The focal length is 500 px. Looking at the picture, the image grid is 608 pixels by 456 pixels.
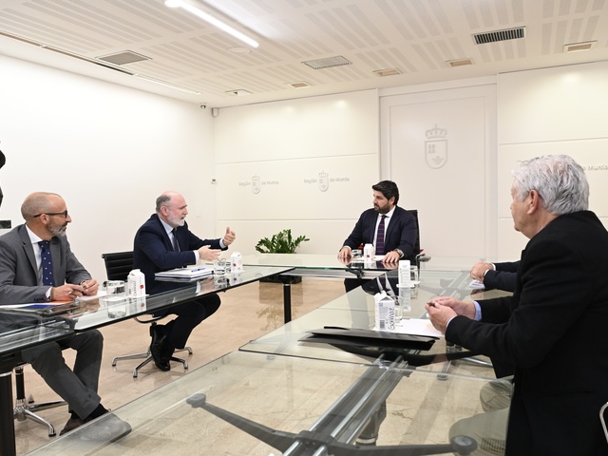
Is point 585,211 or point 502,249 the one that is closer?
point 585,211

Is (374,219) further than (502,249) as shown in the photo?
No

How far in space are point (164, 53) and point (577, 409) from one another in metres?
5.82

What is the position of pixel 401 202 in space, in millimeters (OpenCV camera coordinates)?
(1588, -410, 8083)

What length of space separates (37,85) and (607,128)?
24.5ft

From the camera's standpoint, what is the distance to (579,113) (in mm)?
6742

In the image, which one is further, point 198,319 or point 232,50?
point 232,50

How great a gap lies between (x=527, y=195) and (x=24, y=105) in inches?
253

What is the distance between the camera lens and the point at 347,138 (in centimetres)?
829

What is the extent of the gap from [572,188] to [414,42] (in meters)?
4.83

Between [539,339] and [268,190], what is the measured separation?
7.93 metres

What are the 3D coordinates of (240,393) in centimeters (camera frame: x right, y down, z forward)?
(-18, 48, 144)

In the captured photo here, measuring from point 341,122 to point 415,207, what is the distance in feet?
6.18

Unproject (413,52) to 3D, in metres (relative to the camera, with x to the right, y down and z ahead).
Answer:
(1.35, -2.15, 6.08)

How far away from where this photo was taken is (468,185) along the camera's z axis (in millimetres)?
7584

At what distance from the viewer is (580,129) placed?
6.75 metres

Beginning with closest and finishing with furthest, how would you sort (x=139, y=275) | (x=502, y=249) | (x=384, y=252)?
(x=139, y=275) < (x=384, y=252) < (x=502, y=249)

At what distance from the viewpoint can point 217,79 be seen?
282 inches

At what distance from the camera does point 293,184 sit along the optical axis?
8765mm

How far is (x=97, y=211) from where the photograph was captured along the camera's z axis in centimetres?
716

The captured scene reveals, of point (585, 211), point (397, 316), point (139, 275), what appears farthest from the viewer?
point (139, 275)

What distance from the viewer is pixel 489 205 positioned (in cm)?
747

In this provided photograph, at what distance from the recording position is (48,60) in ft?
20.4
